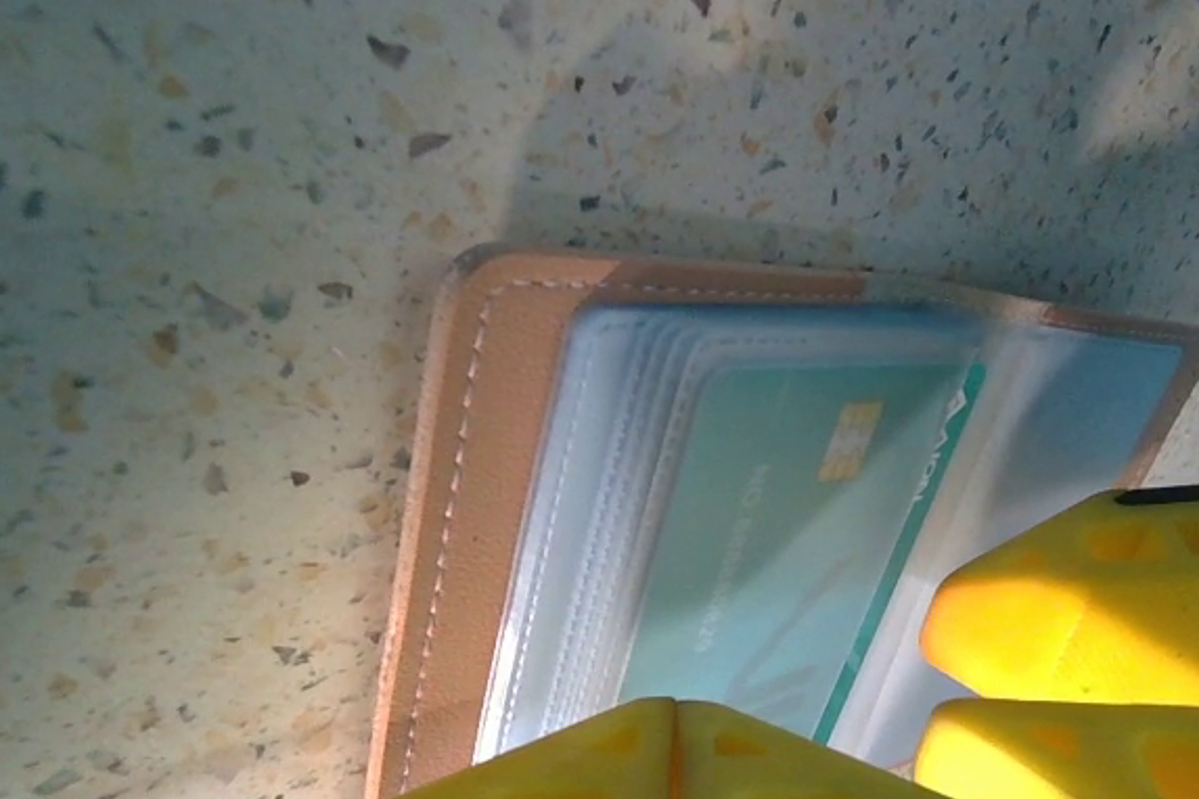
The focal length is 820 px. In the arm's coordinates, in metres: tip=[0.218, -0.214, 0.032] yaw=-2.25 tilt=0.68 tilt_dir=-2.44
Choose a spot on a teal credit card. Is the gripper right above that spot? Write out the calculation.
Teal credit card: pixel (810, 467)
Spot straight below the gripper: (620, 684)
Error right in the picture: about 0.030 m
Error up in the picture: about 0.020 m
Picture right, in the arm's axes = (cos(yaw), sin(yaw)) = (cos(-2.25), sin(-2.25)) = (-0.628, -0.778)
Picture up, in the arm's axes = (-sin(yaw), cos(yaw)) = (0.778, -0.628)
Move = error right * picture right + error up * picture up = 0.030 * (-0.628, -0.778) + 0.020 * (0.778, -0.628) = (-0.003, -0.036) m
Goal = tip + move = (0.218, -0.214) + (-0.003, -0.036) = (0.215, -0.250) m
Distance to move = sqrt((-0.003)^2 + (-0.036)^2) = 0.036 m
Lined up (within 0.02 m)? 0.036 >= 0.02, so no
